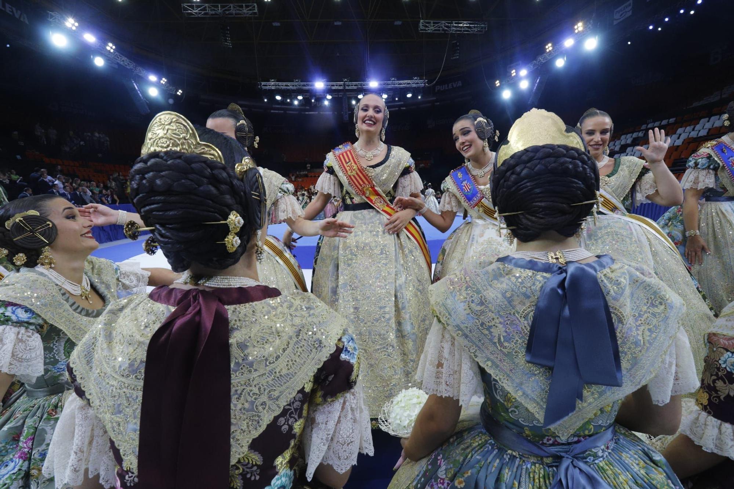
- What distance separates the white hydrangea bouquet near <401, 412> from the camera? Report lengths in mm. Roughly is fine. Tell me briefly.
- Maybe 1236 millimeters.
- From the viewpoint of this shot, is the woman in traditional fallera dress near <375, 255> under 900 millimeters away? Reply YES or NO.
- NO
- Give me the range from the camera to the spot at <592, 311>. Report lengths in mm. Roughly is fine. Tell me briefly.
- Close to 896 millimeters.
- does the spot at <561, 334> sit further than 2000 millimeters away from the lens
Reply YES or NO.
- NO
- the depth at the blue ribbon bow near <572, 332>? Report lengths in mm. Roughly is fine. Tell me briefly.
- Close to 903 millimeters.
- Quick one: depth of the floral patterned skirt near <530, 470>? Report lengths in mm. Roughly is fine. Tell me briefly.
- 981 millimeters from the camera.
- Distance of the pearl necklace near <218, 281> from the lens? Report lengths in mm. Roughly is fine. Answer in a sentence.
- The pearl necklace near <218, 281> sits about 906 millimeters away.
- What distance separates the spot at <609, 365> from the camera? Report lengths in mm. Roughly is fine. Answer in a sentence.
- I'd say 890 millimeters.
